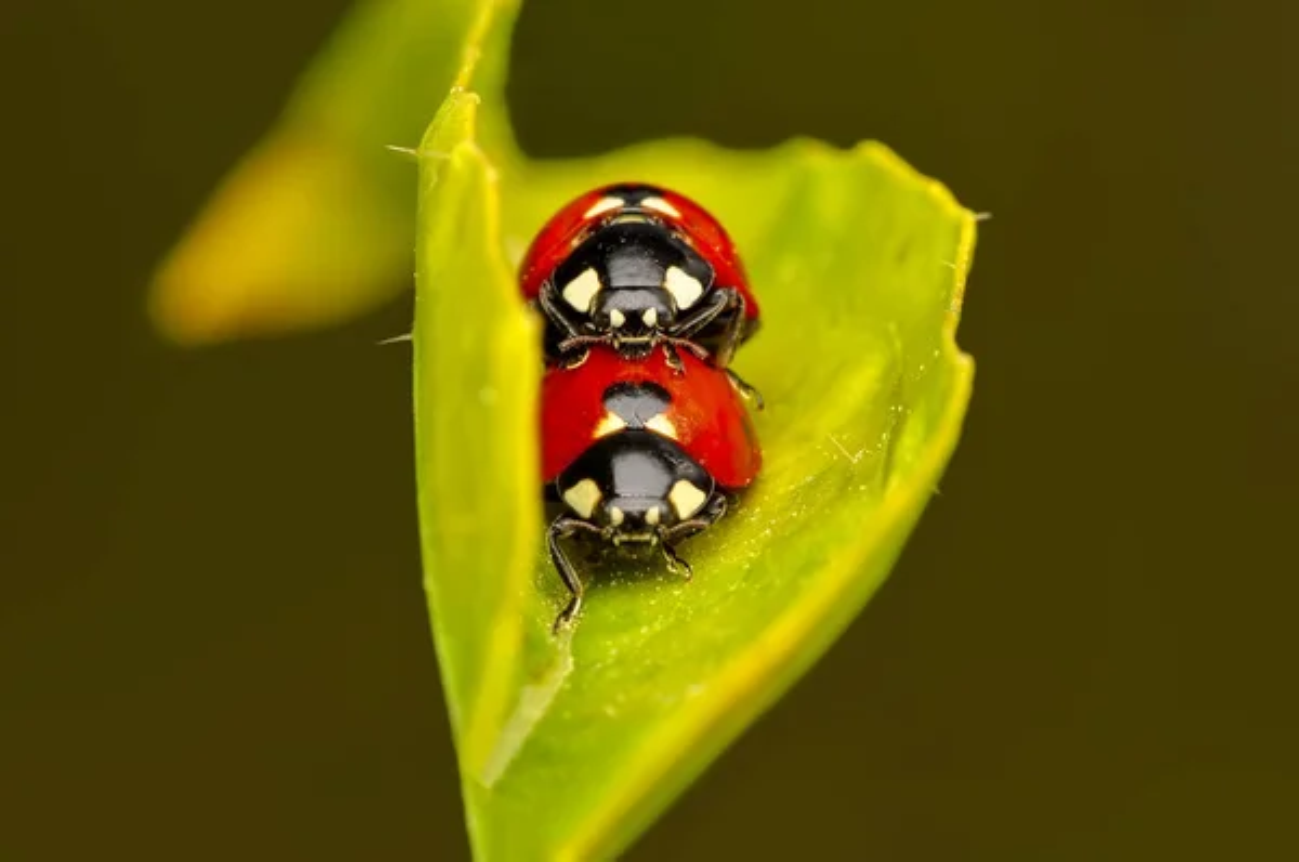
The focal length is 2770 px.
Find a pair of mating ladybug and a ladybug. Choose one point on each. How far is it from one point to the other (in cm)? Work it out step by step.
Pair of mating ladybug: pixel (637, 371), depth ≈ 6.5 cm
Ladybug: pixel (639, 453), depth ≈ 6.4 cm
Difference in the image plane ≈ 0.2 cm
Depth difference = 6.5 - 6.4 = 0.1 cm
Straight-line distance = √(difference in the image plane² + depth difference²) = √(0.2² + 0.1²) = 0.2 cm
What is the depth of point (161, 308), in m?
0.084
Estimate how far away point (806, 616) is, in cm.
5.0
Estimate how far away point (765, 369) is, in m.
0.066
